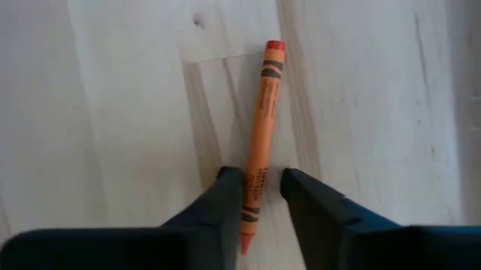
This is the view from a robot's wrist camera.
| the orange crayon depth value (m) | 0.078 |
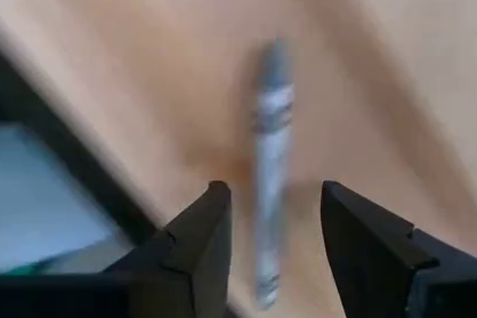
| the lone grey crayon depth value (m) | 0.109 |
